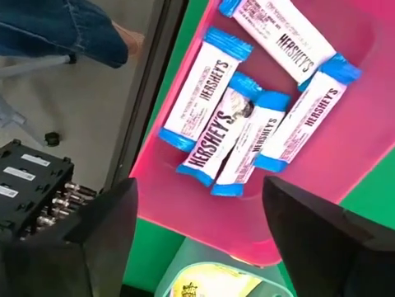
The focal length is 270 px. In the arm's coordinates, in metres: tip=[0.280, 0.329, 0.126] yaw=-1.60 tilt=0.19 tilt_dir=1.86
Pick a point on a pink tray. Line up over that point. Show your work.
Pink tray: pixel (372, 124)
Where the gripper would land: (212, 116)
Gap right in the picture: about 0.097 m
Gap up in the picture: about 0.010 m, ignoring height (the point only appears below the landing spot because of the viewpoint)
Picture right, in the arm's axes = (cos(yaw), sin(yaw)) = (cos(-1.60), sin(-1.60)) = (-0.029, -1.000)
Picture up, in the arm's axes = (-sin(yaw), cos(yaw)) = (1.000, -0.029)
Move = gap right * picture right + gap up * picture up = 0.097 * (-0.029, -1.000) + 0.010 * (1.000, -0.029) = (0.007, -0.097) m
Target = tip + move = (0.280, 0.329) + (0.007, -0.097) = (0.287, 0.232) m
Distance to move = sqrt(0.007^2 + (-0.097)^2) = 0.097 m
Already lined up (within 0.02 m)? 0.097 >= 0.02, so no
